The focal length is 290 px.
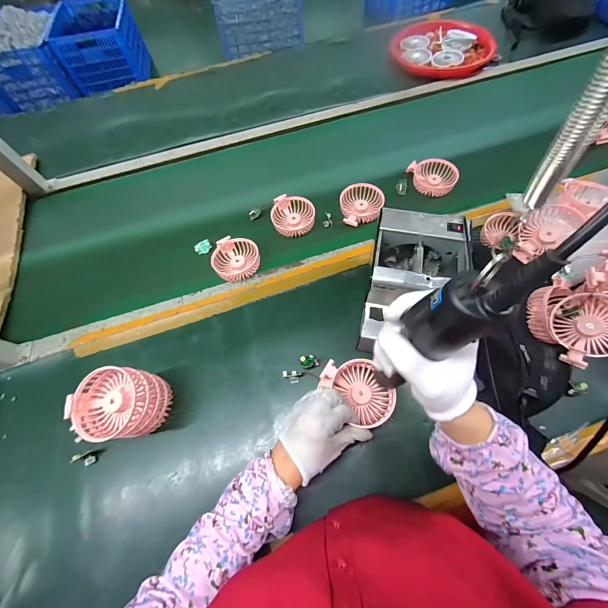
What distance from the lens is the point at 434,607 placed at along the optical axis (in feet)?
0.672

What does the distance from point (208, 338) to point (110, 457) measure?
0.217 m

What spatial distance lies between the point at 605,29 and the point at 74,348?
147.9cm

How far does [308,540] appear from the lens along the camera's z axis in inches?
11.73

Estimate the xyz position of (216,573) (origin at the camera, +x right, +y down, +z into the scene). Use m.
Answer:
(-0.090, 0.280, 0.315)

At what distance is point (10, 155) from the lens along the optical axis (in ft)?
2.135

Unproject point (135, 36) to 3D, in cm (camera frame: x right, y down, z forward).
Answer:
(-115.9, -185.8, 196.3)

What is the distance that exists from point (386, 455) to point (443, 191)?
51.1 cm

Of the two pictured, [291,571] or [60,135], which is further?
[60,135]

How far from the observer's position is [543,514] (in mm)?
260

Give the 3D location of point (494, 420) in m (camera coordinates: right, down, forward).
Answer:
(0.177, 0.107, 0.263)

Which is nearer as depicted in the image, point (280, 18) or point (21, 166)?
point (21, 166)

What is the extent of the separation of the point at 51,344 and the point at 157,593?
17.18 inches

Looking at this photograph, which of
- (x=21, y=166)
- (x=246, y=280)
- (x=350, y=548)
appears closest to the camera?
(x=350, y=548)

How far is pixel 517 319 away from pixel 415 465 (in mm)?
257

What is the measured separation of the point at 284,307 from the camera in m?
0.514

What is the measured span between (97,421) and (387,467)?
0.409 meters

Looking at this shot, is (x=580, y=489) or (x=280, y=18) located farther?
(x=280, y=18)

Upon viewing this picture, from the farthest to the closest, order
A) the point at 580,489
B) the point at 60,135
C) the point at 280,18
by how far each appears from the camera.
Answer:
1. the point at 280,18
2. the point at 580,489
3. the point at 60,135

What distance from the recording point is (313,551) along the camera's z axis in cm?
28.0

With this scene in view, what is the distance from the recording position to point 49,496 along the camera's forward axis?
1.425ft

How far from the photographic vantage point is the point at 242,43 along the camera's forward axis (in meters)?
1.970

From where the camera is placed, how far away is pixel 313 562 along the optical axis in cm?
26.5
